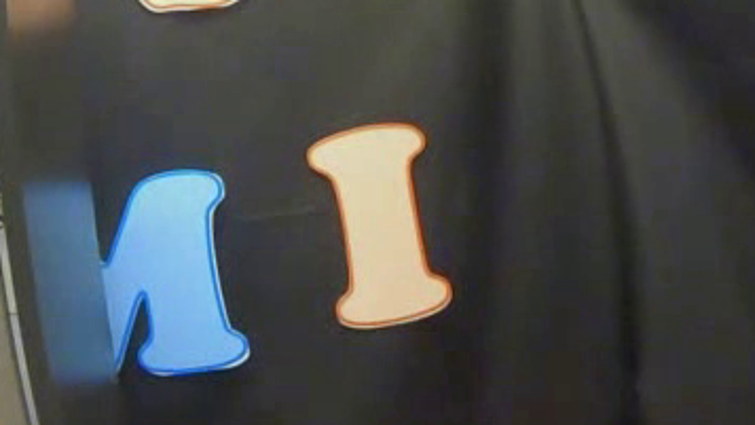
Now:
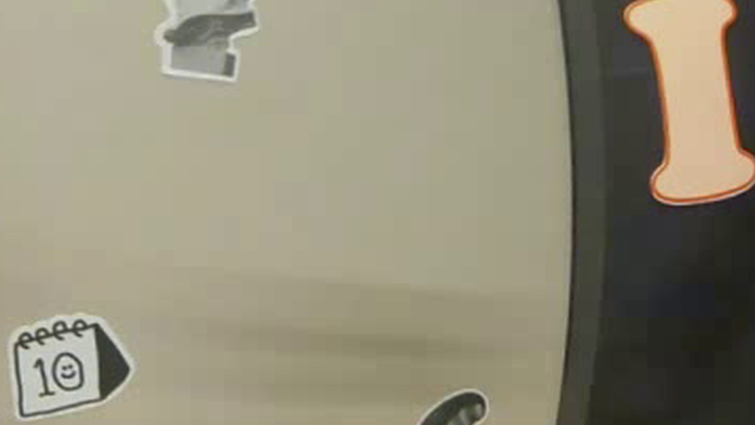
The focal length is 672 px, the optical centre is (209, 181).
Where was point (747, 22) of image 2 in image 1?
[438, 148]
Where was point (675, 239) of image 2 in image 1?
[376, 358]
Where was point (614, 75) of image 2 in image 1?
[286, 215]
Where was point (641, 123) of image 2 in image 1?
[321, 257]
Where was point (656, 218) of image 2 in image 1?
[348, 341]
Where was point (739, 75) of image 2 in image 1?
[427, 201]
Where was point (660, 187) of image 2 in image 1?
[346, 313]
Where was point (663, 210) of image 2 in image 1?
[352, 333]
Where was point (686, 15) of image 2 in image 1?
[370, 150]
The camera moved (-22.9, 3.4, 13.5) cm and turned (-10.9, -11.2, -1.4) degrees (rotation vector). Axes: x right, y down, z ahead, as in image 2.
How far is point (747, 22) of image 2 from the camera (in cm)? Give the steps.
In image 1: (438, 148)
Lens distortion: too large to triangulate
Estimated depth: about 68.8 cm
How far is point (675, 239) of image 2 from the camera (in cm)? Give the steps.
In image 1: (376, 358)
Lens distortion: too large to triangulate
Estimated depth: about 74.5 cm
